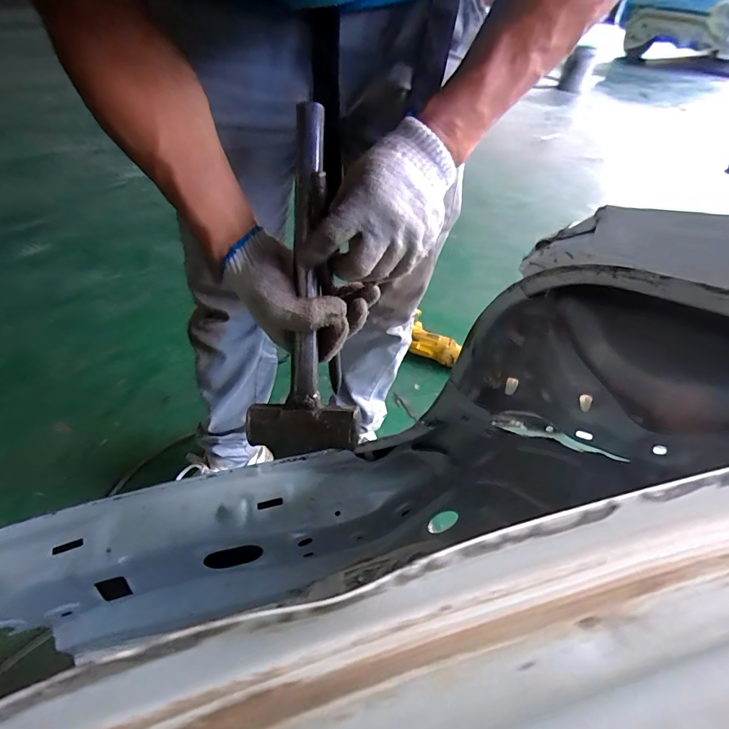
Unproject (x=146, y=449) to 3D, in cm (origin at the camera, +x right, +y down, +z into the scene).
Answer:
(-47.5, 18.5, 89.1)

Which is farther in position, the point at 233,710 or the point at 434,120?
the point at 434,120

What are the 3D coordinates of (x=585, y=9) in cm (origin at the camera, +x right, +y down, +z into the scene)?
(16.9, -27.2, 31.3)

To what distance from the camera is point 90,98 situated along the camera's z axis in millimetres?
325

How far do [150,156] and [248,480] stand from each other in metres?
0.340

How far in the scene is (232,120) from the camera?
46.4 centimetres

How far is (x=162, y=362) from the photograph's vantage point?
3.680 ft

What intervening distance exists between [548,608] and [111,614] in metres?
0.668

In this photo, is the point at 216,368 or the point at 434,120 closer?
the point at 434,120

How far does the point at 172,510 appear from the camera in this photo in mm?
460

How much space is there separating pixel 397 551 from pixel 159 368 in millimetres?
847

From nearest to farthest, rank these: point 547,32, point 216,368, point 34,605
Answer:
point 547,32 → point 34,605 → point 216,368

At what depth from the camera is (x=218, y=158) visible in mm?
378

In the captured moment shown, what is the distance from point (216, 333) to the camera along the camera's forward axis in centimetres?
64.4

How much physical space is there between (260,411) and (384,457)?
168 millimetres

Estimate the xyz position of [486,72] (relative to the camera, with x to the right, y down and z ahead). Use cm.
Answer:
(9.8, -23.3, 32.6)

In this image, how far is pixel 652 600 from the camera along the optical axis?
6.9 centimetres

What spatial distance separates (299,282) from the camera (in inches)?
15.03

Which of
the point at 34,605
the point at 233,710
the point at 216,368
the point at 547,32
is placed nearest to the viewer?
the point at 233,710

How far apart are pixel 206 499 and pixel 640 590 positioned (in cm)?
46.8

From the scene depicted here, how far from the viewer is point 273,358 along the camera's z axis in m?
0.735

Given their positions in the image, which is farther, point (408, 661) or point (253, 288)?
point (253, 288)

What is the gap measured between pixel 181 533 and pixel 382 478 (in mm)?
229
